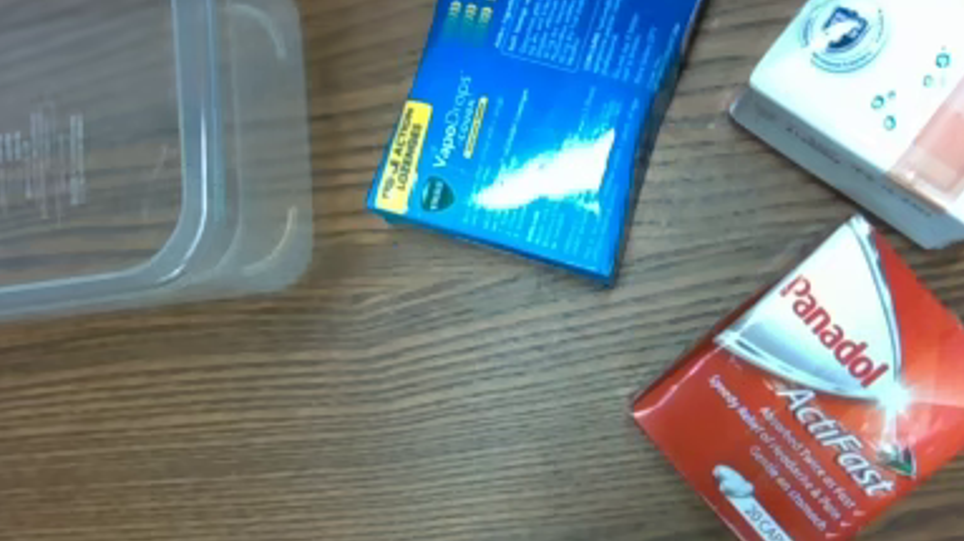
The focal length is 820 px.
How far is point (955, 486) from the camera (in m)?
0.255
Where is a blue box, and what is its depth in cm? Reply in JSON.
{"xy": [514, 157], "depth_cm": 24.8}
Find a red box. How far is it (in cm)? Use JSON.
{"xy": [839, 388], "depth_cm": 23.4}
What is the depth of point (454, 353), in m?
0.286
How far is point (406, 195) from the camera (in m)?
0.257
